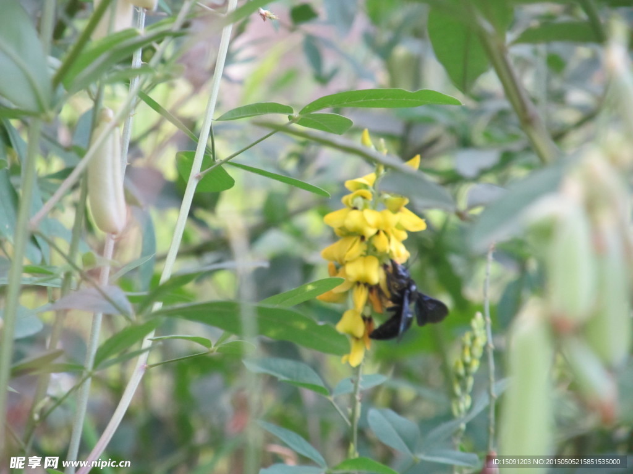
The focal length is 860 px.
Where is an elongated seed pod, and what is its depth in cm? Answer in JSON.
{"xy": [571, 268], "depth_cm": 18.8}
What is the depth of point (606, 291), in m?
0.193
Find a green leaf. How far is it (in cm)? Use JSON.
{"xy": [264, 322], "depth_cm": 26.3}
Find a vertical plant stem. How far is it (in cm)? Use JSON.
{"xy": [489, 345], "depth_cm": 38.3}
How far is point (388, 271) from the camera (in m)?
0.361
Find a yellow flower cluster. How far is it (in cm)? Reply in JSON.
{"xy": [366, 251], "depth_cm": 35.6}
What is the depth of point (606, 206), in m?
0.193
